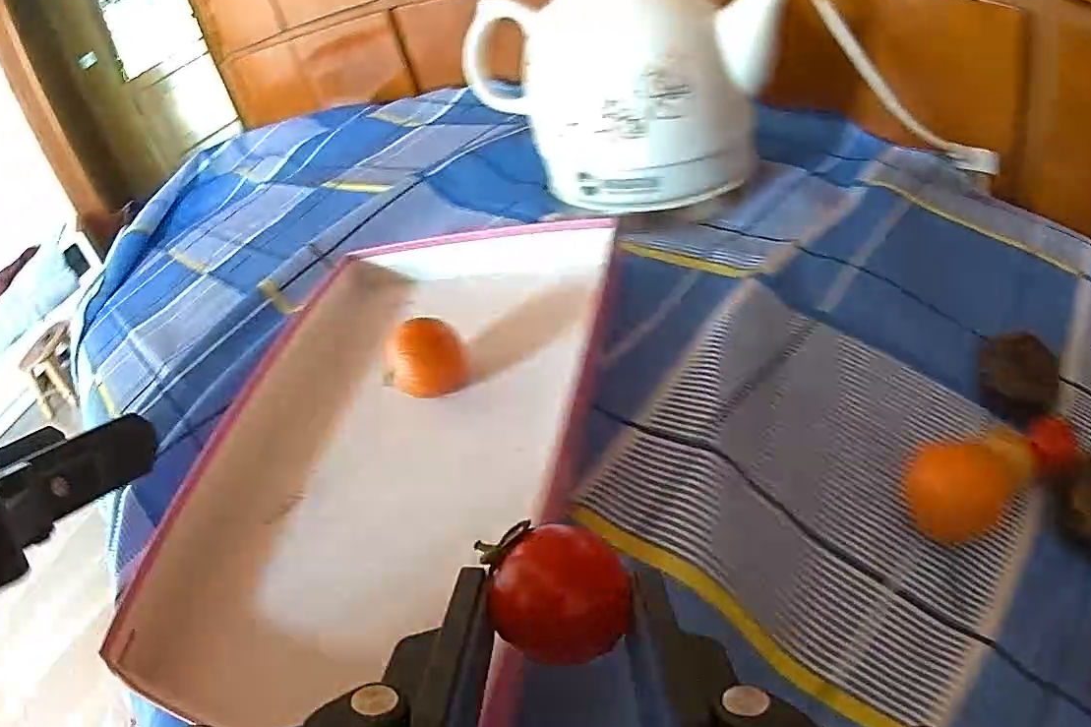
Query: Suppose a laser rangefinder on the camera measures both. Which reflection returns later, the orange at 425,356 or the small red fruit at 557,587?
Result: The orange
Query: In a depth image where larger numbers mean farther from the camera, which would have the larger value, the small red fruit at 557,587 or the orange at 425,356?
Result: The orange
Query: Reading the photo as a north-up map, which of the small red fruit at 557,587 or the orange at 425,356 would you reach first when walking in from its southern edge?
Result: The small red fruit
